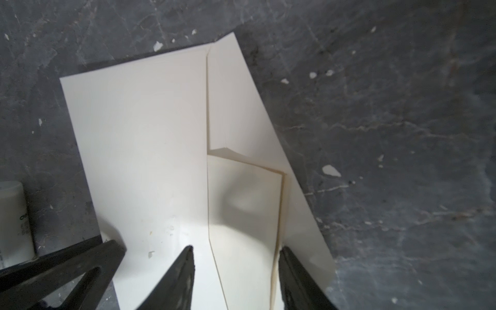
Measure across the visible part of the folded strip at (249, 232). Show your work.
Actual size ≈ 4.5 cm
Edges: (209, 232), (277, 232)
Size in the image = 277 - 209 = 68 px
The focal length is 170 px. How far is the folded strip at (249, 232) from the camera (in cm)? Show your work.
Depth = focal length · actual size / size in the image = 170 · 4.5 / 68 = 11.2 cm
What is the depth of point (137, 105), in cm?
11.6
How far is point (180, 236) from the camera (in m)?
0.124
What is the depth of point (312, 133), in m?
0.091
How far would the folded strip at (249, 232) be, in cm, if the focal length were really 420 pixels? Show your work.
Depth = focal length · actual size / size in the image = 420 · 4.5 / 68 = 27.8 cm
